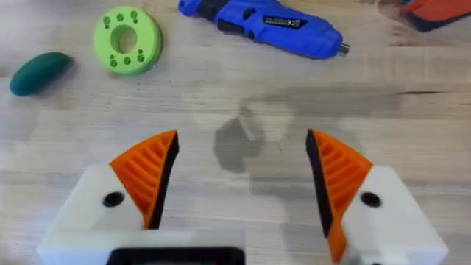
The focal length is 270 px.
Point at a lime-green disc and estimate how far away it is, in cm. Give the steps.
Position in the image: (125, 18)
Opposite edges: (94, 40), (161, 40)
Size in pixels = 161 − 94 = 67 px
Real size ≈ 8.9 cm
Depth = focal length × real size / size in pixels = 270 × 8.9 / 67 = 35.9 cm
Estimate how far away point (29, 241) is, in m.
0.40
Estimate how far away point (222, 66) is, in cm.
36.3
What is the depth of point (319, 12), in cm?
34.7
